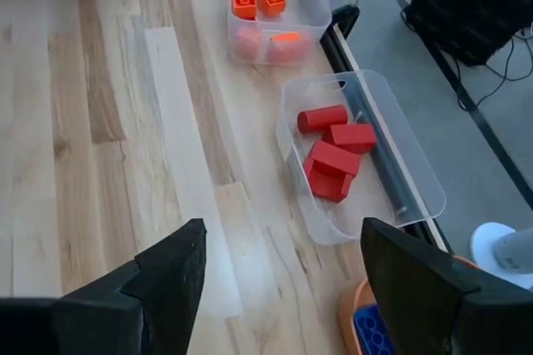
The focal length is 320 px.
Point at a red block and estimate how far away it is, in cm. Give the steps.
Location: (352, 137)
Opposite edges: (322, 138), (376, 138)
Size in pixels = 376 - 322 = 54 px
Actual size: about 7.1 cm
Depth = focal length * actual size / size in pixels = 320 * 7.1 / 54 = 42.1 cm
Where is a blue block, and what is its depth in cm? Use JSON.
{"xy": [375, 341], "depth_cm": 32.9}
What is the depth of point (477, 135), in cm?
162.2
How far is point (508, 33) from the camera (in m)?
1.640
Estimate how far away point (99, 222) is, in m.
0.355
